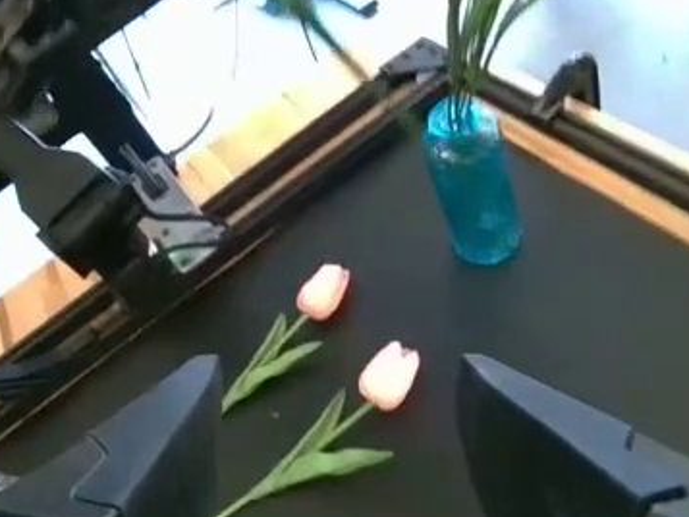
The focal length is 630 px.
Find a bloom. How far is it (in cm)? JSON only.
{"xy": [386, 379], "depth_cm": 43.8}
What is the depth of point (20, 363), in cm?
57.9
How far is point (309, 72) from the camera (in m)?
0.722
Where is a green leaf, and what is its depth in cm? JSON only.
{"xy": [317, 465], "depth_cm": 43.1}
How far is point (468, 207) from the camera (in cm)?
44.5
